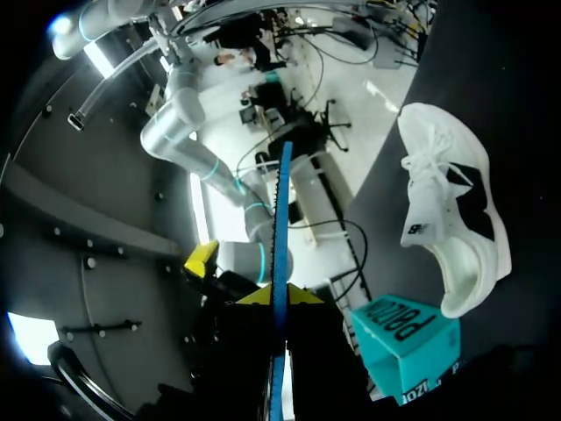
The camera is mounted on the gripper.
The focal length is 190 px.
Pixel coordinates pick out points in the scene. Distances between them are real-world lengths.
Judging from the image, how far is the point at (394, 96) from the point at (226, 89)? roughly 15.0 ft
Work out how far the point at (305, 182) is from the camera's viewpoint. roughly 11.5 ft
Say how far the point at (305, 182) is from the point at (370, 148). roughly 6.4 ft
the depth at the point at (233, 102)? roughly 13.5 ft
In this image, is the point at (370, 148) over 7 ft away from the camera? no
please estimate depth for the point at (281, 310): roughly 0.3 ft
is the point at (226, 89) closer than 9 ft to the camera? no
